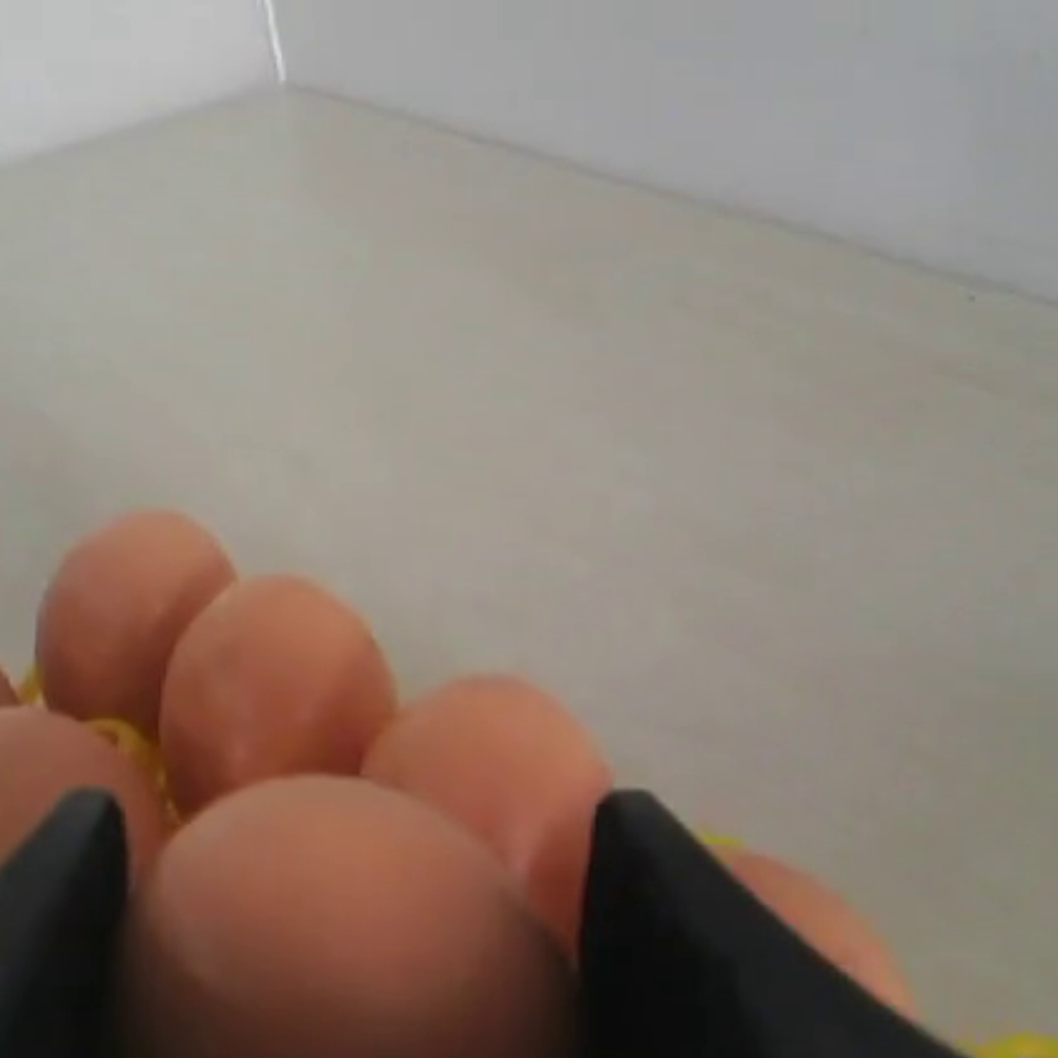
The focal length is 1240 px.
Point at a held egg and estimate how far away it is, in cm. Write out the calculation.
Position in the image: (272, 677)
Endpoints: (161, 708), (384, 658)
Apparent size = √((384 − 161)² + (708 − 658)²) = 229 px
True size ≈ 3.9 cm
Distance from the camera = focal length × true size ÷ apparent size = 1240 × 3.9 ÷ 229 = 21.1 cm
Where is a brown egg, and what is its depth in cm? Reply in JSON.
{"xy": [335, 996], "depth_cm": 9.2}
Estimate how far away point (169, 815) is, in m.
0.203
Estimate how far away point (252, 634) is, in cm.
20.2
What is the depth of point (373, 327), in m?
0.474
